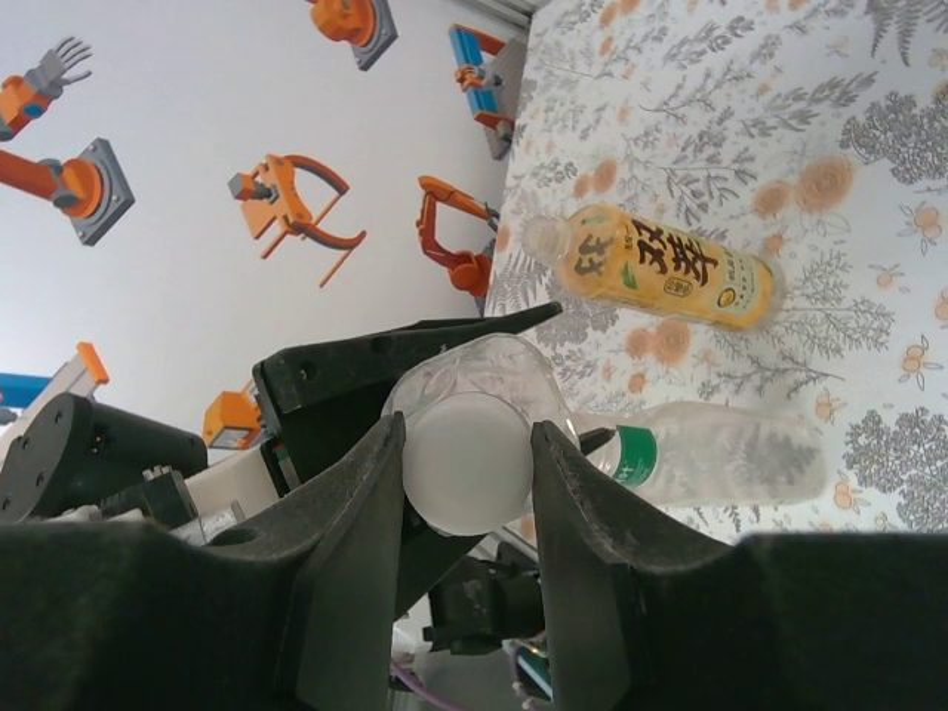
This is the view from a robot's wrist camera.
Q: Suppose the white cap near <467, 477> and the yellow-labelled bottle near <659, 267> traded spots. Would the white cap near <467, 477> then be nearer the camera than the yellow-labelled bottle near <659, 267>?
A: No.
Q: In a mirror-image copy of this photo, is the white cap near <467, 477> to the left or right of the yellow-labelled bottle near <659, 267>?
A: Right.
Q: Would it be a mistake to say the yellow-labelled bottle near <659, 267> is farther from the camera than the white cap near <467, 477>?
A: No.
Q: If this photo were flipped upside down, would the yellow-labelled bottle near <659, 267> appear above the white cap near <467, 477>?
A: No.
Q: If a text caption were centered exactly between the white cap near <467, 477> and the yellow-labelled bottle near <659, 267>, on which side of the caption would the white cap near <467, 477> be: left or right?
A: Left.
